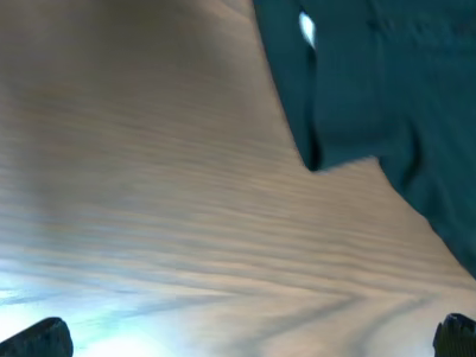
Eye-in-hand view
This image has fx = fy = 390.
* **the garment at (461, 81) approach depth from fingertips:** 29.1 cm.
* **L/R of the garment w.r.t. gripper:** Right.
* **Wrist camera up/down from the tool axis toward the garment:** Up.
